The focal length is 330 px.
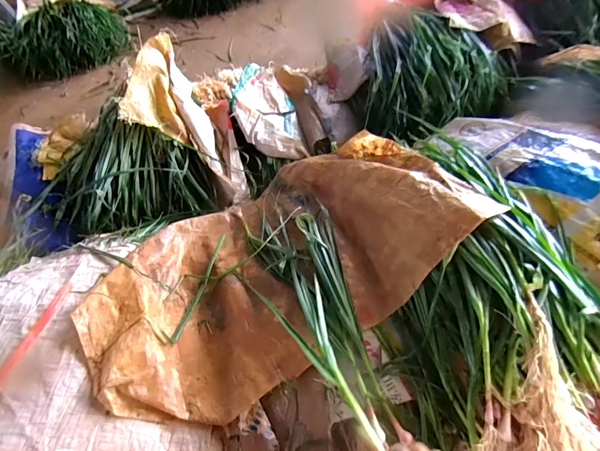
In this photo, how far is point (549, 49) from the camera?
39.85 inches

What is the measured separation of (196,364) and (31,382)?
0.27 meters

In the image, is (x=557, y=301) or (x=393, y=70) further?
(x=393, y=70)

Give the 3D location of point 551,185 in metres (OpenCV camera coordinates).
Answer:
(0.512, -0.081, 0.676)

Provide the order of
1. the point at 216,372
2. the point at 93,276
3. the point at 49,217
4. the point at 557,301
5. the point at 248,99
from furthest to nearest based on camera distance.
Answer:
the point at 248,99 → the point at 49,217 → the point at 93,276 → the point at 216,372 → the point at 557,301

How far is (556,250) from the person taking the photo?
1.864 ft

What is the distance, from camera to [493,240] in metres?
0.54

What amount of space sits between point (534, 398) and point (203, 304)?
0.58 metres

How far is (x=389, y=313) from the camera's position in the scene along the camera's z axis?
584 millimetres

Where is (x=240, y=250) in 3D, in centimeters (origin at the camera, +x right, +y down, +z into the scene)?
(-13.8, 5.8, 77.0)

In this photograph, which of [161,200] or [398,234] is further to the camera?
[161,200]

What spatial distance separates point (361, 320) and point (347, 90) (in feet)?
2.78

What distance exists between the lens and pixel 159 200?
3.205 feet

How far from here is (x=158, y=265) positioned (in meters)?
0.74

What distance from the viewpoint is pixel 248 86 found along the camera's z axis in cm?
113.3

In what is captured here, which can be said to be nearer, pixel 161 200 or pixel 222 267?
pixel 222 267

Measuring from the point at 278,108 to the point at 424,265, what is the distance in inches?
31.63

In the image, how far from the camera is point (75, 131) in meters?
1.11

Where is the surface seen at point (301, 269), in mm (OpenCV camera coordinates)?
(3, 89, 662)

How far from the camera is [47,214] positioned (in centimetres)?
91.8

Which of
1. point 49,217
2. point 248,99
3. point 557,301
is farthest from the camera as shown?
point 248,99

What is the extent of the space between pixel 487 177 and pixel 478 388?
36.7cm

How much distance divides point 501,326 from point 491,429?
0.14m
